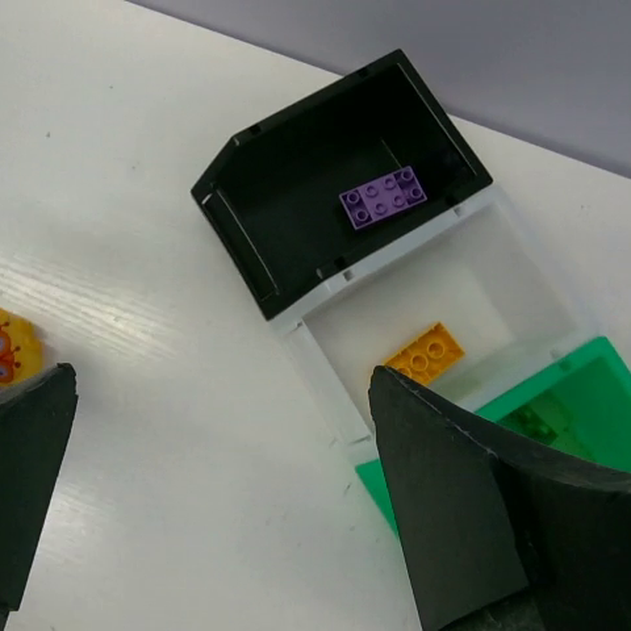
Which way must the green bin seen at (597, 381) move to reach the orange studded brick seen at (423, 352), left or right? left
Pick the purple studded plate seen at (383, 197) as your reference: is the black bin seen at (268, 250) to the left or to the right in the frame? left
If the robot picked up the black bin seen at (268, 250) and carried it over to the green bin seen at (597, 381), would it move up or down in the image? down
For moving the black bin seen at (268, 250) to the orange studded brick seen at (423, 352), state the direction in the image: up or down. down
